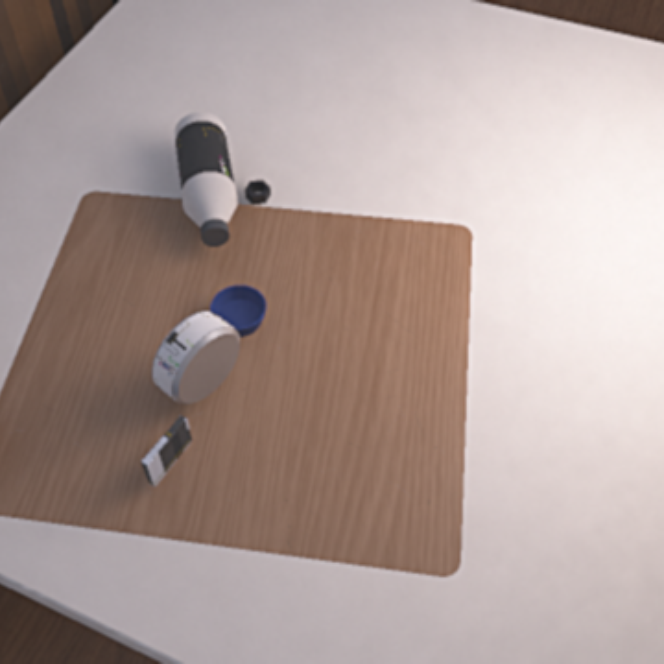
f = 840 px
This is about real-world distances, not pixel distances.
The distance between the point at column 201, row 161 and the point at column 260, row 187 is 8.1 cm.
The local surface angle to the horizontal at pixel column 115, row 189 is 0°.
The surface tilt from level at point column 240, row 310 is 0°.
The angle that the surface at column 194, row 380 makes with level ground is 90°.
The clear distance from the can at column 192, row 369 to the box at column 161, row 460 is 2.0 cm.
